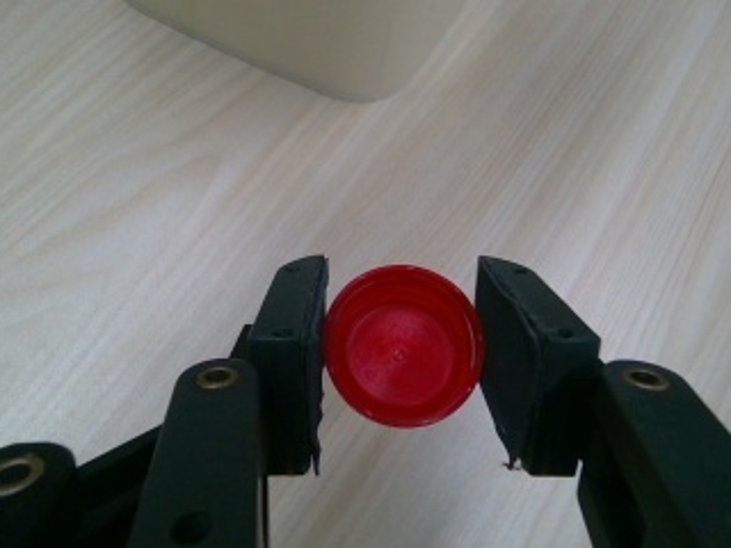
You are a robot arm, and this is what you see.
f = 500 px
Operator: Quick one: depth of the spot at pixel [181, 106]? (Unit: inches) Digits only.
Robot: 7.6
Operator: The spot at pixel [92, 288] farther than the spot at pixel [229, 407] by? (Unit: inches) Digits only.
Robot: 3.7
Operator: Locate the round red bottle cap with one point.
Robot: [403, 345]
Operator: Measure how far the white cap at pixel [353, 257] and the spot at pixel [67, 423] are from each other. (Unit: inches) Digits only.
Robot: not visible
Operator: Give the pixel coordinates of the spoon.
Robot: not in this picture
